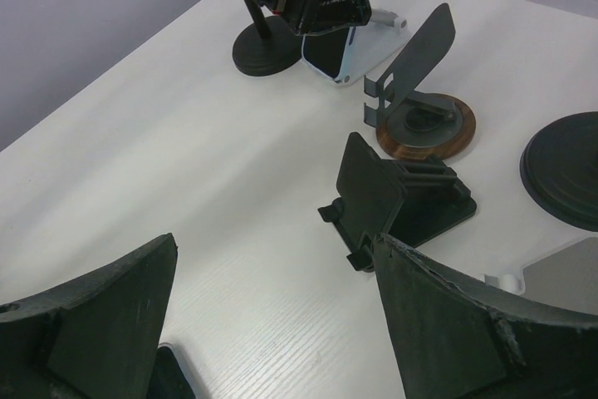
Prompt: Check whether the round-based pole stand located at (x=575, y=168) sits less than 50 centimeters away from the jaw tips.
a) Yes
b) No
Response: a) Yes

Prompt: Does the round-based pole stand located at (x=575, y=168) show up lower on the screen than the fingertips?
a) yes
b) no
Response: b) no

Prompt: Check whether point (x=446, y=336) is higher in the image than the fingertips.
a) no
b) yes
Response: a) no

